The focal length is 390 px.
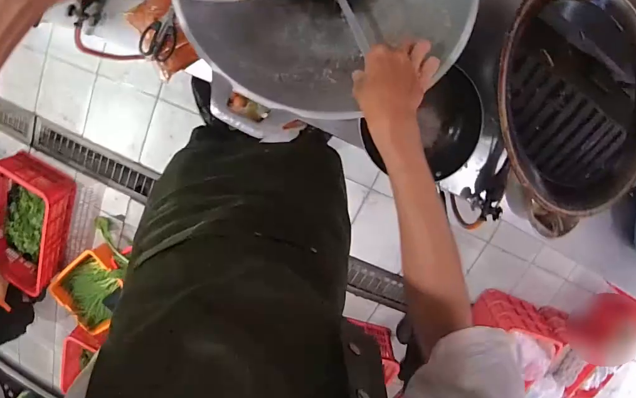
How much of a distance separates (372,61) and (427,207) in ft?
0.587

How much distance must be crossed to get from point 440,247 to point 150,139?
4.489ft

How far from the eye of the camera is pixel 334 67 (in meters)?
0.579

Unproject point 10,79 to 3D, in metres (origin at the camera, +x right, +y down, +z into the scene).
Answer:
(-1.399, -0.541, 1.295)

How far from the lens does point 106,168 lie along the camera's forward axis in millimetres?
1550

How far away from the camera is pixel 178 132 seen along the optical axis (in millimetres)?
1440

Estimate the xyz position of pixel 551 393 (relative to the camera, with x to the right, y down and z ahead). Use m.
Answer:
(1.231, 0.988, 1.523)

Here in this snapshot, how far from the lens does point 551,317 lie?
158.1 cm

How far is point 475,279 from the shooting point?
5.784ft

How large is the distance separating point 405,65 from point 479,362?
0.330 m

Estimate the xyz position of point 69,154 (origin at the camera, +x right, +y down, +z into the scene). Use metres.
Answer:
(-1.136, -0.196, 1.502)

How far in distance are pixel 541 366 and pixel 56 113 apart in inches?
97.22

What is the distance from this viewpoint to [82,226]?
163.9 centimetres

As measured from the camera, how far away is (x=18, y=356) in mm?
1912

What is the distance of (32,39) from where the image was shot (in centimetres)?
123.2

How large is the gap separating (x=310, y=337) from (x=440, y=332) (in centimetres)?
19.7

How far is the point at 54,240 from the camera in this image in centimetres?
150.5
